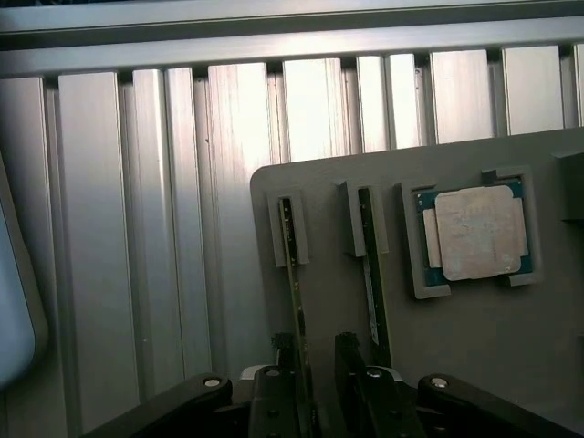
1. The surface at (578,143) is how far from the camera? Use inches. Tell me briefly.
Depth: 7.4 inches.
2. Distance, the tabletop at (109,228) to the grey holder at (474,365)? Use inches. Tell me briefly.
Close to 8.0 inches.
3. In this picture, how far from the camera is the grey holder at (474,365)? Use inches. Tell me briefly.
7.3 inches or so.
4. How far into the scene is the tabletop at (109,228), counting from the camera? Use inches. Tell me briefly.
7.5 inches from the camera.
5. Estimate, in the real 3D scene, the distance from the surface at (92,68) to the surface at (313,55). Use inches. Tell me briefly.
~4.7 inches
